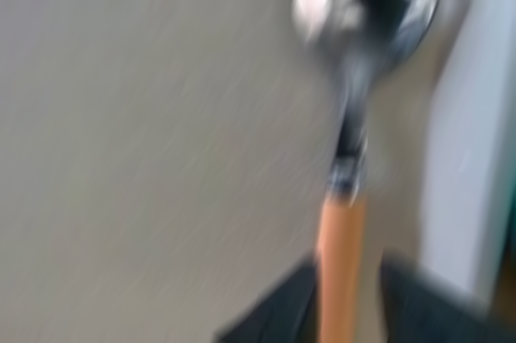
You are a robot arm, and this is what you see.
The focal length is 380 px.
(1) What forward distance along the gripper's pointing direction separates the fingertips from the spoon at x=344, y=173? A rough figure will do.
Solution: around 2cm
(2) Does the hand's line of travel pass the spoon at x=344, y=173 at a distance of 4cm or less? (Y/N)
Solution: Y
